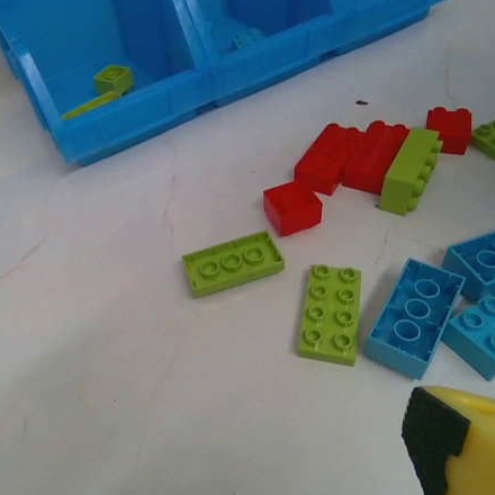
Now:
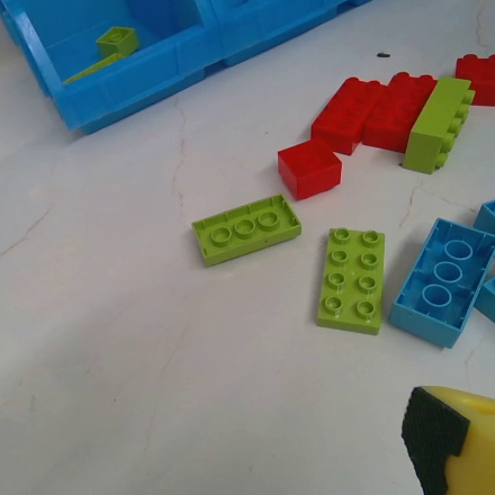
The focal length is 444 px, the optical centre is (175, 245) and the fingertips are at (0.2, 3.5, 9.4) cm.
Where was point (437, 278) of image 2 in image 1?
[407, 314]
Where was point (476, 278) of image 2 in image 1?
[443, 315]
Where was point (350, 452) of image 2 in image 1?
[330, 475]
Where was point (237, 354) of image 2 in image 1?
[223, 382]
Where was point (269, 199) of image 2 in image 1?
[255, 235]
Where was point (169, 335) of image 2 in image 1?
[158, 363]
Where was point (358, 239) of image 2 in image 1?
[336, 275]
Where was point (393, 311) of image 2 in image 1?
[367, 344]
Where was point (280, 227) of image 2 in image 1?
[265, 262]
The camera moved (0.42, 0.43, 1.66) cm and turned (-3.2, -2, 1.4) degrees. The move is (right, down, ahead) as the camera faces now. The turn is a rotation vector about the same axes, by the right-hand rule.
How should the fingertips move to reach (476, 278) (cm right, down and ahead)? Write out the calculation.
Match in image 1: (443, 315)
Lens distortion: too large to triangulate
Depth by eye: about 22.2 cm
Right of the camera: about 15.3 cm
Down from the camera: about 1.7 cm
From the fingertips = (right, down, depth) - fingertips = (15.3, 1.7, 22.2) - (0.2, 3.5, 9.4) = (15.1, -1.8, 12.8) cm
Between the fingers? no
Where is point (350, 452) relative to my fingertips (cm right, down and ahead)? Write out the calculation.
Match in image 1: (330, 475)
Lens distortion: small
Corrected for the turn = (330, 475) rotated by (3.2, 2, -1.4) degrees = (348, 443)
Parallax in y = 443 - 452 = -9 px, too small to triangulate
Depth by eye: about 20.1 cm
Right of the camera: about 8.0 cm
Down from the camera: about 9.5 cm
From the fingertips = (right, down, depth) - fingertips = (8.0, 9.5, 20.1) - (0.2, 3.5, 9.4) = (7.8, 6.0, 10.7) cm
Between the fingers? no
